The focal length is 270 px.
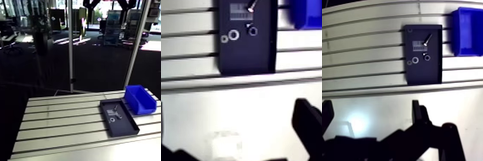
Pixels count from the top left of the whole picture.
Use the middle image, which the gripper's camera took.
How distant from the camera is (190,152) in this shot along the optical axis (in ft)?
2.15

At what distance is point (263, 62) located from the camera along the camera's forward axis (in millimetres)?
621

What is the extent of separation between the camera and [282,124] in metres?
0.68

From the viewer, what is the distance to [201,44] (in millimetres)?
582

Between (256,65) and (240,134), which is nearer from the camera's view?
(256,65)

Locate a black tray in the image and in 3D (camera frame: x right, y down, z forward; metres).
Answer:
[247, 56], at (0.014, -0.053, 0.608)

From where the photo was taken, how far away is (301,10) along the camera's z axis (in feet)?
1.81

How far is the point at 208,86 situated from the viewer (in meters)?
0.62

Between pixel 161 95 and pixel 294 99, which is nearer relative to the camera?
pixel 161 95

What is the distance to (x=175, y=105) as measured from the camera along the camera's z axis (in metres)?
0.60

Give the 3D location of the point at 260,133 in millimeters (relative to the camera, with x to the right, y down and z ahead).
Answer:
(50, 132, 678)

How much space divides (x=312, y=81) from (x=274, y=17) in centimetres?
19.3

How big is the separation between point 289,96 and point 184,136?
274mm

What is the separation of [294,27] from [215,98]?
24.5 centimetres

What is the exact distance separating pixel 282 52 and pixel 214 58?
162 mm

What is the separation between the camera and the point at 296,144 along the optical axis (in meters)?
0.71

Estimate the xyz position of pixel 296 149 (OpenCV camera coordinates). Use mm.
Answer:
(158, 186, 721)

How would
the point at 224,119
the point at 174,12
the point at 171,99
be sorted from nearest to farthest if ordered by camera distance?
the point at 174,12, the point at 171,99, the point at 224,119
